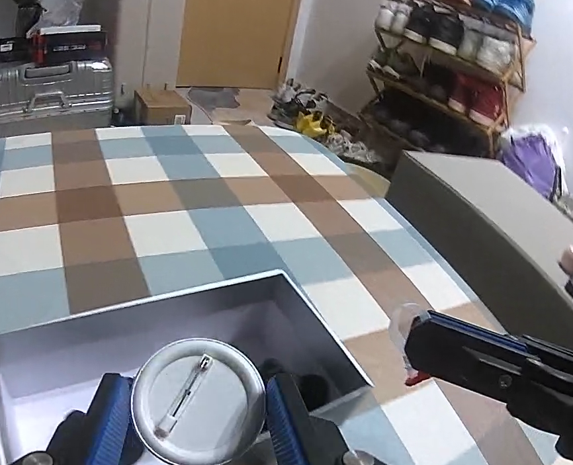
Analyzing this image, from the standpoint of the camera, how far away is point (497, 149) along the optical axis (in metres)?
1.380

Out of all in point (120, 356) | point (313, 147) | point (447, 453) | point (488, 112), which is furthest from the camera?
point (488, 112)

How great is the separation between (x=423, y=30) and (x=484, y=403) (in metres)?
1.471

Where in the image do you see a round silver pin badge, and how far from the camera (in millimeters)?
(194,406), 115 millimeters

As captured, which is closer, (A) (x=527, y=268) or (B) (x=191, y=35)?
(A) (x=527, y=268)

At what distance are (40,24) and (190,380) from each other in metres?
1.692

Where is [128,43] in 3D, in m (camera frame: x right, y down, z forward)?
(-0.576, -0.765, 1.400)

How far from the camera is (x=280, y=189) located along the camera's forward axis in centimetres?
48.8

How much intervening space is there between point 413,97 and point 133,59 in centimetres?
120.8

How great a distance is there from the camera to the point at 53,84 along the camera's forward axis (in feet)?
3.778

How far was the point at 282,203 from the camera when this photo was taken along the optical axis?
460 millimetres

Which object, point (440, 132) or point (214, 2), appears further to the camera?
point (214, 2)

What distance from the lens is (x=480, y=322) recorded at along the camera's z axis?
38.7 cm

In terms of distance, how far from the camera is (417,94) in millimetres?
1536

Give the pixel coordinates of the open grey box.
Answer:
(131, 356)

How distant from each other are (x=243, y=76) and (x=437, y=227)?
2.107 m

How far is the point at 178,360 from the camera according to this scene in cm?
12.2

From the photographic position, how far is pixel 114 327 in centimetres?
20.4

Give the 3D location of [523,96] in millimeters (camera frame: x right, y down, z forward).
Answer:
(970, -561, 1373)
